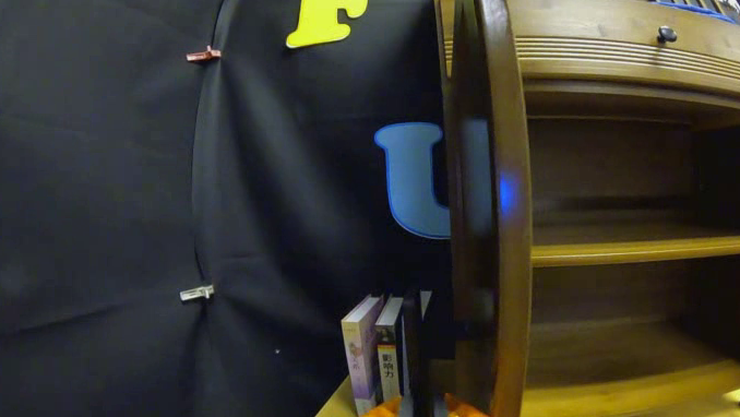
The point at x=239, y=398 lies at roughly 34.9in from the camera.
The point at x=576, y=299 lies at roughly 26.3in from the camera.
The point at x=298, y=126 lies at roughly 35.6in from the camera.
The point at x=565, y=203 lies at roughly 25.3in from the camera.
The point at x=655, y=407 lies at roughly 12.5in from the camera.
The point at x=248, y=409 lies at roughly 35.2in from the camera.
